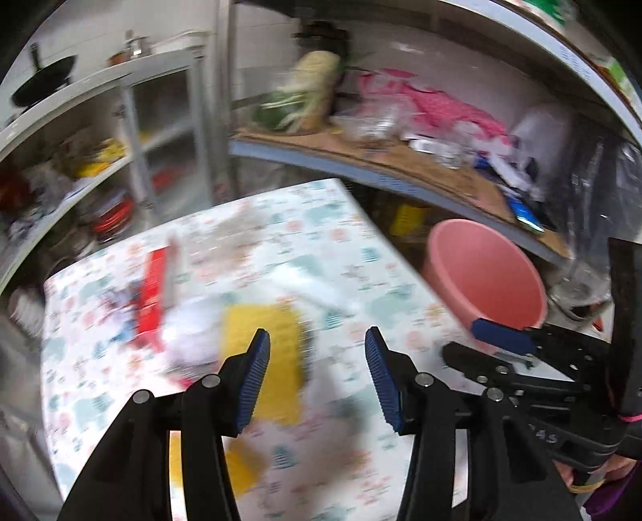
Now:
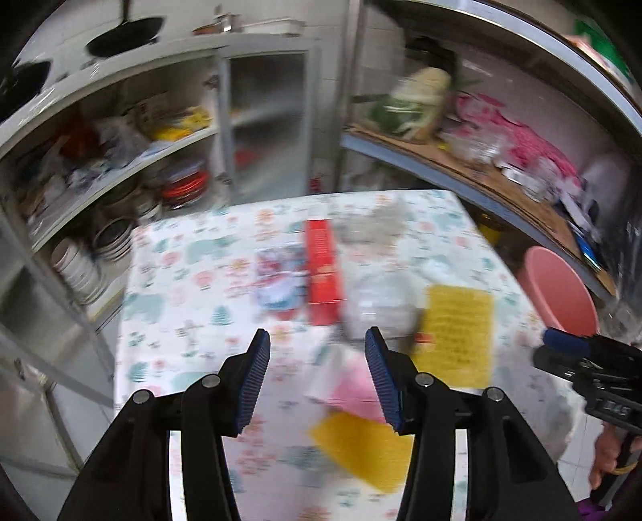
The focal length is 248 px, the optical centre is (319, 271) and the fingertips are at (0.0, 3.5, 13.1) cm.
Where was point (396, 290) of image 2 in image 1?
[205, 314]
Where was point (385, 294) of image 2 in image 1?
[193, 320]
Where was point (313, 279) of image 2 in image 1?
[141, 312]
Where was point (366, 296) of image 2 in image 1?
[173, 324]
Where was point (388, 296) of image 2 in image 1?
[195, 321]
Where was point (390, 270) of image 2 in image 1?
[237, 285]
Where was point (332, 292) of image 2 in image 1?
[151, 323]
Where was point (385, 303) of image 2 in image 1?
[189, 330]
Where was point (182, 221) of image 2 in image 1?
[77, 267]
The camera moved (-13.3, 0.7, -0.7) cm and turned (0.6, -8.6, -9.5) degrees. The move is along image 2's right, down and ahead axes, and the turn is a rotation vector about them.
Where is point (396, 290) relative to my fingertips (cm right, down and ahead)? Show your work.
In image 1: (205, 314)
Lens distortion: too large to triangulate
Estimated depth ≈ 19.2 cm
Right of the camera ≈ 6.2 cm
Down from the camera ≈ 1.5 cm
From the fingertips = (right, down, depth) - fingertips = (6.2, 1.5, 19.2) - (0.0, 3.5, 13.1) = (6.2, -2.0, 6.1) cm
Is that point where the fingertips would close? no
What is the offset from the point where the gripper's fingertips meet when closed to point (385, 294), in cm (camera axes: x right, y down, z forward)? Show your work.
In image 1: (193, 320)
Lens distortion: too large to triangulate
Estimated depth ≈ 18.9 cm
Right of the camera ≈ 5.2 cm
Down from the camera ≈ 1.8 cm
From the fingertips = (right, down, depth) - fingertips = (5.2, 1.8, 18.9) - (0.0, 3.5, 13.1) = (5.2, -1.7, 5.8) cm
Is that point where the fingertips would close? no
